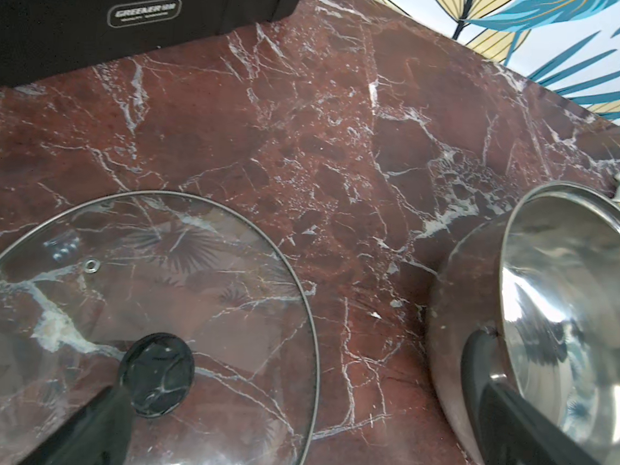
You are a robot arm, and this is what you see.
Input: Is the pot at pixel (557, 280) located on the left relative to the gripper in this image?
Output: no
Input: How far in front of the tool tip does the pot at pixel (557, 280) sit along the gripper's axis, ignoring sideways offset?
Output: Close to 9.9 in.
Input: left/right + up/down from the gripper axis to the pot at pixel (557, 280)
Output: The gripper should go 10.8 in right and 6.7 in down.
